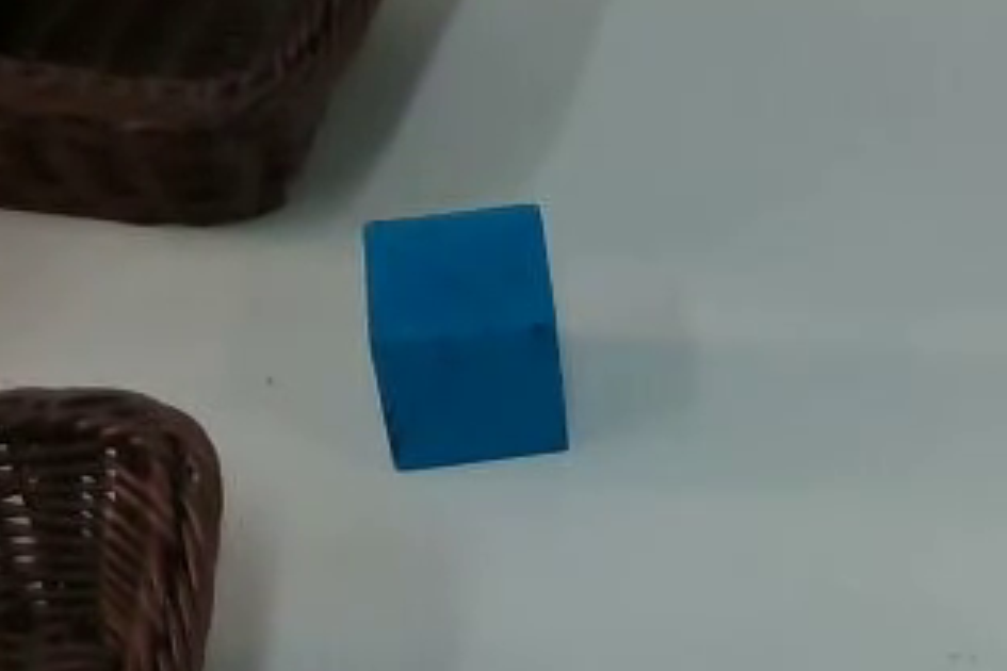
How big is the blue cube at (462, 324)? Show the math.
True size: about 6.6 cm
Edge pixels: (449, 217), (479, 461)
Size in pixels = sqrt((479 - 449)^2 + (461 - 217)^2) = 246 px
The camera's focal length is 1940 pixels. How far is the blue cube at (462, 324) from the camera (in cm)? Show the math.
Distance from the camera = focal length * true size / size in pixels = 1940 * 6.6 / 246 = 52.0 cm
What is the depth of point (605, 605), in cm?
50.2
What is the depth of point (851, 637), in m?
0.491
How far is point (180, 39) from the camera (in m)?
0.644
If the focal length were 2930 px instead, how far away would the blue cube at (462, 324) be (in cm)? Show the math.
Distance from the camera = focal length * true size / size in pixels = 2930 * 6.6 / 246 = 78.6 cm
